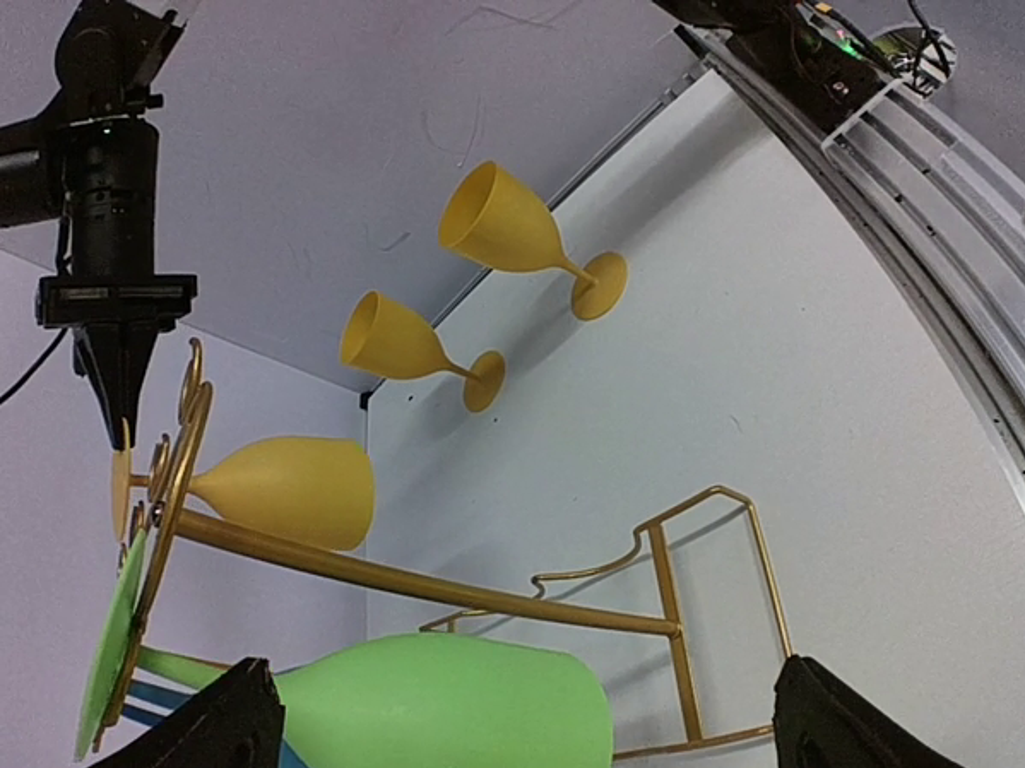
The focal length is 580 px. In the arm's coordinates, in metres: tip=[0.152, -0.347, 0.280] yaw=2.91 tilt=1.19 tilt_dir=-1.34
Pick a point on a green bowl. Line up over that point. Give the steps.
Green bowl: at (447, 727)
Where the gripper would land: (908, 669)
Gap right in the picture ≈ -0.082 m
Gap up in the picture ≈ -0.008 m
Picture right, in the arm's axes = (cos(yaw), sin(yaw)) = (cos(2.91), sin(2.91)) = (-0.973, 0.230)
Picture up, in the arm's axes = (-sin(yaw), cos(yaw)) = (-0.230, -0.973)
Move = gap right * picture right + gap up * picture up = -0.082 * (-0.973, 0.230) + (-0.008) * (-0.230, -0.973) = (0.082, -0.011) m
New position = tip + move = (0.152, -0.347) + (0.082, -0.011) = (0.234, -0.358) m
Distance to move = sqrt(0.082^2 + (-0.011)^2) = 0.083 m
Already lined up (within 0.02 m)? 0.083 >= 0.02, so no
